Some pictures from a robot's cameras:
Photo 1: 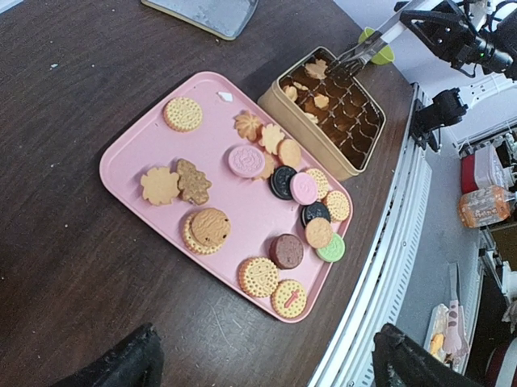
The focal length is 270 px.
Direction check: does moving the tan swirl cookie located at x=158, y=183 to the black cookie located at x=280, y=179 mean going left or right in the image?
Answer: right
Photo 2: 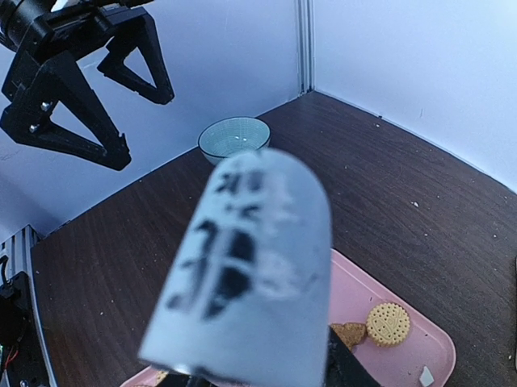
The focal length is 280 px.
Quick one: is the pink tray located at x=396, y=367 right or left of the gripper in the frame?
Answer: right
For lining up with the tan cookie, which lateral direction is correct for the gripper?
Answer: right
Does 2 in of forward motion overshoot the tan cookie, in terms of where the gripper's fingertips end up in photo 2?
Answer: no
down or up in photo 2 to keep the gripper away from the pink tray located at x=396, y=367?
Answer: up
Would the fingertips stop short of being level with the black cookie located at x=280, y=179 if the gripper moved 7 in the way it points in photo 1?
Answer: yes
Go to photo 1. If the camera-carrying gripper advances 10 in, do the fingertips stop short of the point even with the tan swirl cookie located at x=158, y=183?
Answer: no
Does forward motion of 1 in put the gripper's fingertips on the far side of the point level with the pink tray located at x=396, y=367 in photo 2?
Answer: no
